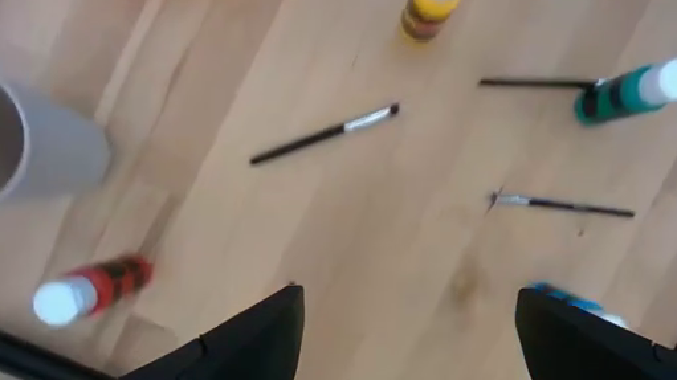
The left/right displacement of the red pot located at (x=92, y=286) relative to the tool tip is 193 mm left.
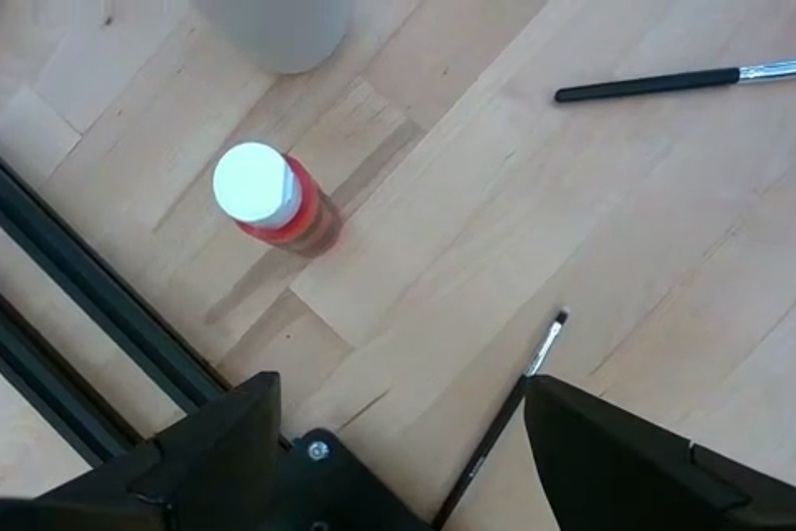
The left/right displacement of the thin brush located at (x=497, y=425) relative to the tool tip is 62 mm right.
